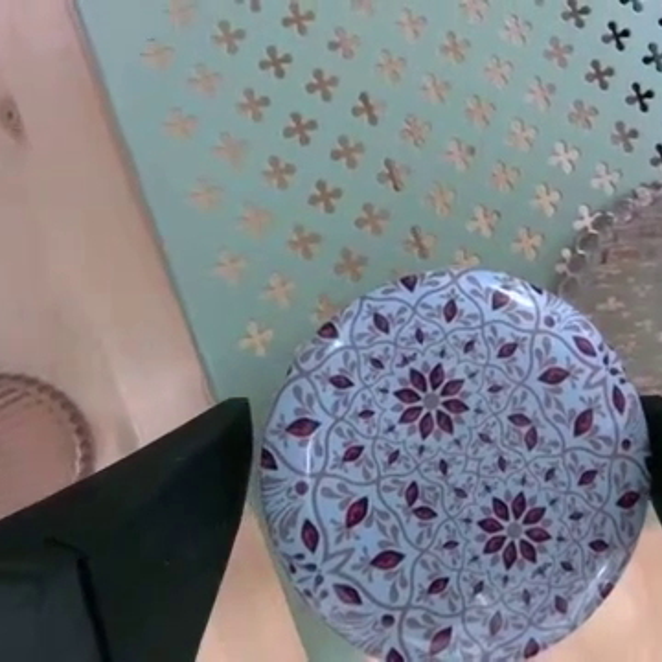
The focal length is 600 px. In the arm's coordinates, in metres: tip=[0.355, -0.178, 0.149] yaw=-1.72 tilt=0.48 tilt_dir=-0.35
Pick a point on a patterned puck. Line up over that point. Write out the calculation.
Patterned puck: pixel (449, 466)
Where the gripper would land: (460, 433)
Offset right in the picture ≈ -0.006 m
Offset up in the picture ≈ -0.003 m
Picture right, in the arm's axes = (cos(yaw), sin(yaw)) = (cos(-1.72), sin(-1.72)) = (-0.149, -0.989)
Picture up, in the arm's axes = (-sin(yaw), cos(yaw)) = (0.989, -0.149)
Move = offset right × picture right + offset up × picture up = -0.006 × (-0.149, -0.989) + (-0.003) × (0.989, -0.149) = (-0.002, 0.006) m
Target = tip + move = (0.355, -0.178) + (-0.002, 0.006) = (0.353, -0.172) m
Length of the move = √((-0.002)² + 0.006²) = 0.006 m
Lined up before the move (within 0.02 m)? 0.006 < 0.02, so yes
